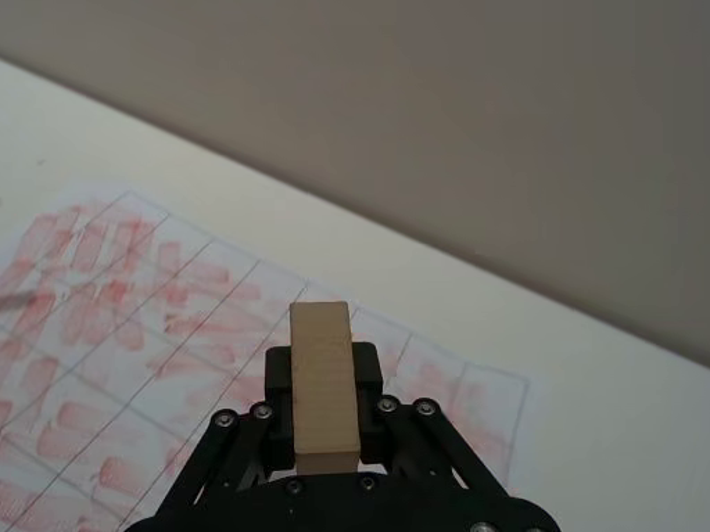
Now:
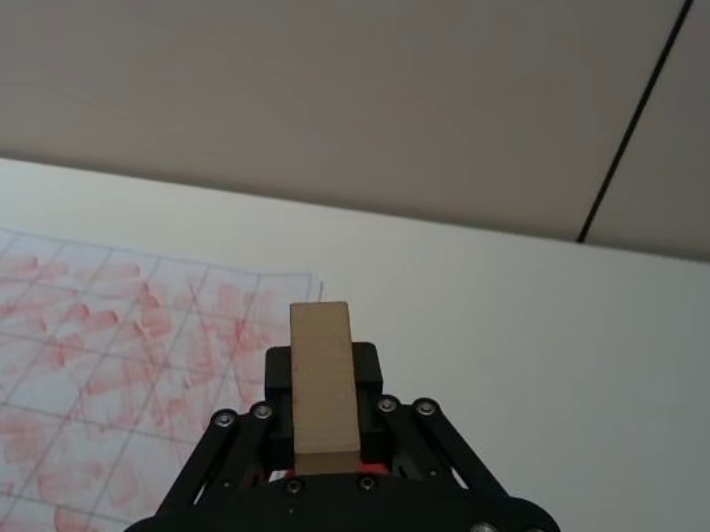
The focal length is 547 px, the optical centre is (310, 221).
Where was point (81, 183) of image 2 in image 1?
[278, 195]
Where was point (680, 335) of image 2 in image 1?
out of view
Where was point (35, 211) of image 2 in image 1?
[231, 216]
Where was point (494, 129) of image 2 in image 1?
out of view
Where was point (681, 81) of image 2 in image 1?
out of view
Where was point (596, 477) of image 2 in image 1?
out of view
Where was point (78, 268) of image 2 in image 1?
[271, 295]
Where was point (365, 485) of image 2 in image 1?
on the gripper
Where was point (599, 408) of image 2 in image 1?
out of view
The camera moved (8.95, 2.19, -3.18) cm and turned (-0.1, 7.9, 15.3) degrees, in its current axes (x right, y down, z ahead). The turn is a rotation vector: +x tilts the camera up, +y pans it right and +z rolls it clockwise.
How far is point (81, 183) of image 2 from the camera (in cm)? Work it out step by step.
Same point in image 1: (278, 195)
Lens distortion: small
With the camera's turn undone = (278, 195) rotated by (0.1, -7.9, -15.3) degrees = (196, 213)
Shift in x = 196 - 81 = 115 px
Pixels from centre = 196 - 310 = -114 px
Depth = (focal length * move right - pixels from centre * move ahead) / shift = (547 * 8.95 - (-114) * (-3.18)) / 115 = (4895.65 - 362.52) / 115 = 4533.13 / 115 = 39.4 cm
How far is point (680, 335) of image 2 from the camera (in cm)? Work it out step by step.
Same point in image 1: out of view, so can't triangulate
Depth: about 33.8 cm
